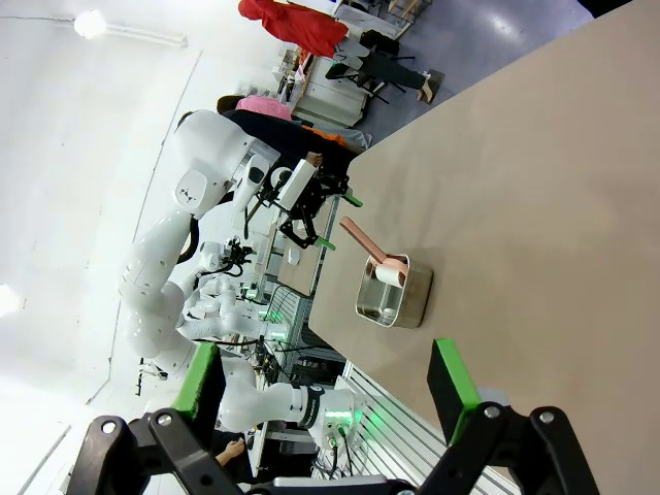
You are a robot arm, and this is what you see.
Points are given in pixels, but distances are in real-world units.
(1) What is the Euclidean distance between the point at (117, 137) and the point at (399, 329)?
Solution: About 13.2 ft.
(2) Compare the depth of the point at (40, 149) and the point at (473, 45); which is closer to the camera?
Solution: The point at (473, 45).
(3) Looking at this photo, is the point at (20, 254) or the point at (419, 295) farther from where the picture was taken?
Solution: The point at (20, 254).
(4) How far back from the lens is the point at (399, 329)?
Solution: About 2.2 ft.
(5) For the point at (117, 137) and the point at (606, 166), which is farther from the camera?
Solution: The point at (117, 137).
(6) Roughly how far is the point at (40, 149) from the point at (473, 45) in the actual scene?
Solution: About 14.2 ft.
